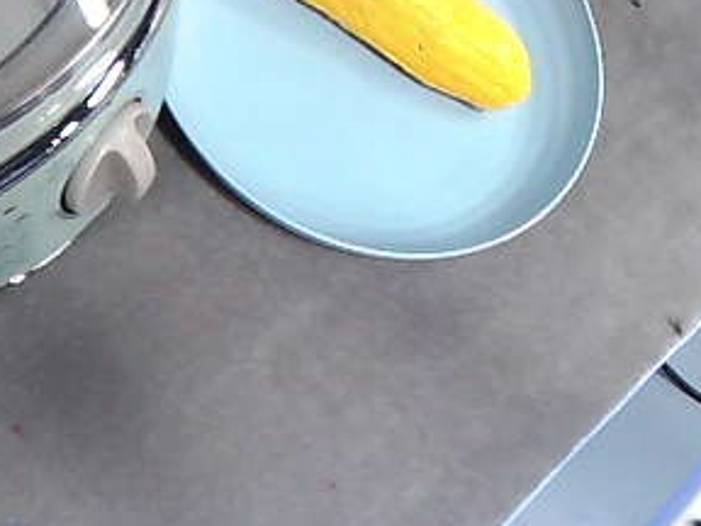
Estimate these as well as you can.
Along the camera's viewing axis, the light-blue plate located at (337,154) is 454 millimetres out.
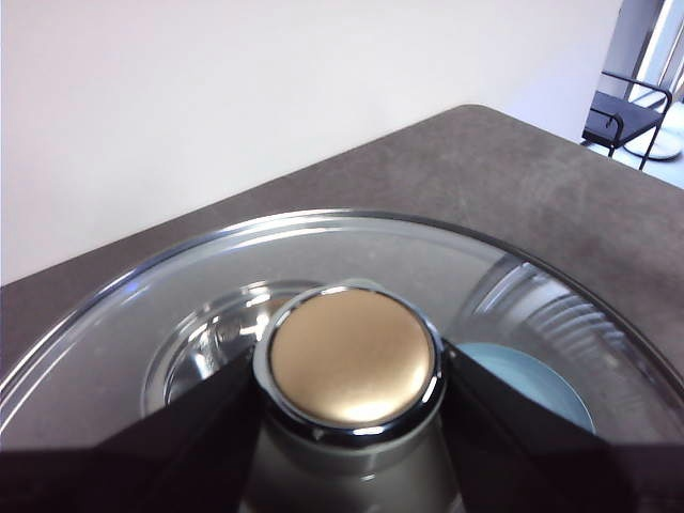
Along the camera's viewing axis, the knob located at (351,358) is 98 millimetres out.
